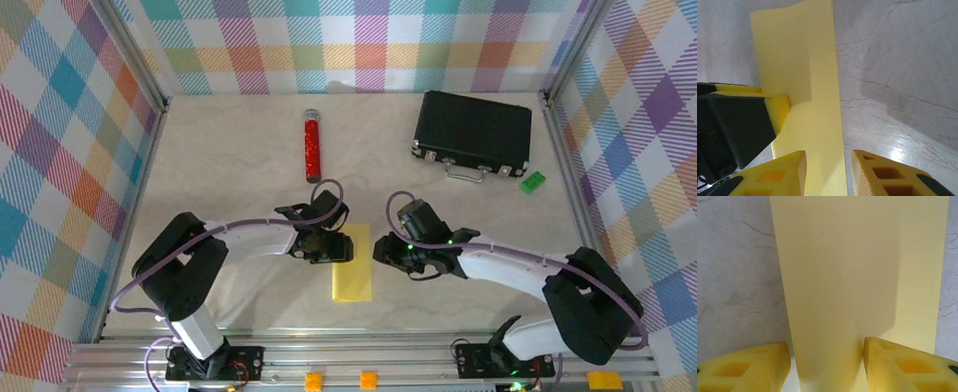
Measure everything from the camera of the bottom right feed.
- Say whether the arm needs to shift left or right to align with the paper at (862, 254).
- right
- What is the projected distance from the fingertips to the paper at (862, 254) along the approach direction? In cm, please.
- approximately 1.6 centimetres
